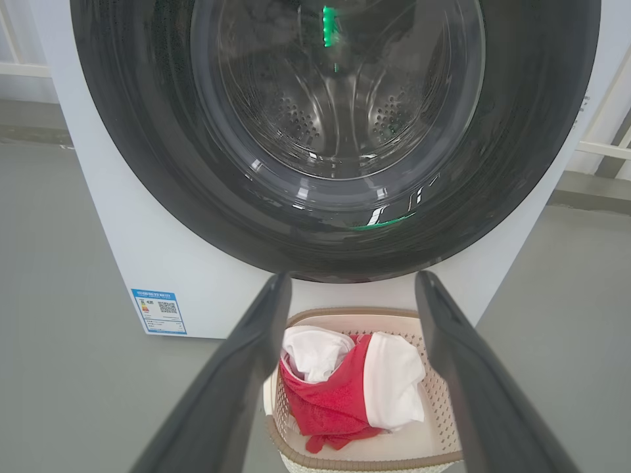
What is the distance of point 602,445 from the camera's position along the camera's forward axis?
489mm

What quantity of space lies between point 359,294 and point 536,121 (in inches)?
12.98

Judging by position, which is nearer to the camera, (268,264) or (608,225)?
(268,264)

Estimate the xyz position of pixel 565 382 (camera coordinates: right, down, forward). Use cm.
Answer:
(52.3, 30.6, 58.9)

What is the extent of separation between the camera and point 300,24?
338 millimetres

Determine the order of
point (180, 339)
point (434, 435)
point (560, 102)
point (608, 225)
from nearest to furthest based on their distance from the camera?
1. point (560, 102)
2. point (434, 435)
3. point (180, 339)
4. point (608, 225)

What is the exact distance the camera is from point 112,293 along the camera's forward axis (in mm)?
635

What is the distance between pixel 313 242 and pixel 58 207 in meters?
0.707

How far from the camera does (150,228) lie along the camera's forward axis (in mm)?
439

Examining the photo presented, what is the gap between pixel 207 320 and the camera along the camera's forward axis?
539 millimetres

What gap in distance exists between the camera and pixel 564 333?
2.285ft

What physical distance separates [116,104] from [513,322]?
0.830m

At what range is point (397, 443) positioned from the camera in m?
0.440

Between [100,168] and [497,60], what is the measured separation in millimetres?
452

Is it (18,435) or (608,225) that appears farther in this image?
(608,225)

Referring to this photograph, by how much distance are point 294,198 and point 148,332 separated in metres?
0.359

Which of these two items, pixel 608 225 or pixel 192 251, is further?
pixel 608 225

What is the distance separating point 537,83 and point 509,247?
0.205 metres

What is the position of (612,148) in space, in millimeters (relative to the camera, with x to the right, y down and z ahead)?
(1152, -350, 1099)

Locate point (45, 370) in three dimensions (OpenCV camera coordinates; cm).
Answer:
(-41.2, 20.5, 50.8)

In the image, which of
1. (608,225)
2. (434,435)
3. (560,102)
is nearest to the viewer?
(560,102)

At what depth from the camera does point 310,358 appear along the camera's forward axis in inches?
16.49

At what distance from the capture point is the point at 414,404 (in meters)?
0.414
